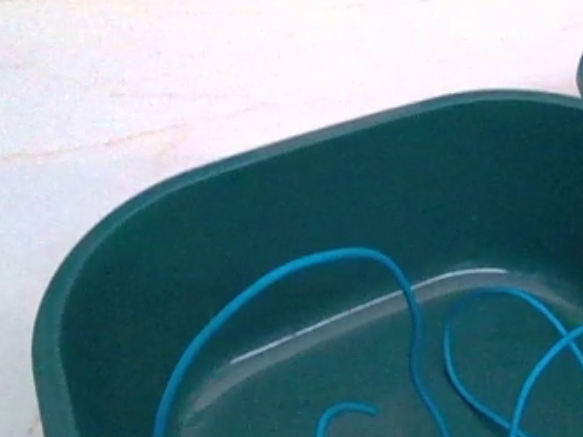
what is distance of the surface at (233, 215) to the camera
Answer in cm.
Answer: 17.4 centimeters.
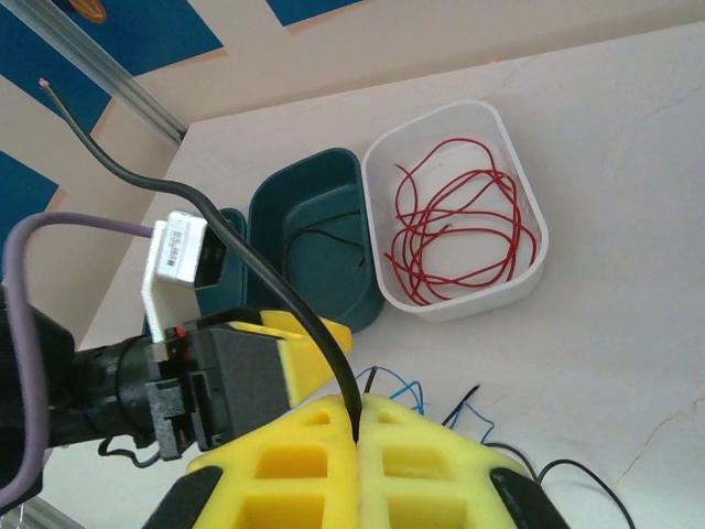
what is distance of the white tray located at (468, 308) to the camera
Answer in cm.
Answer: 40.1 centimeters.
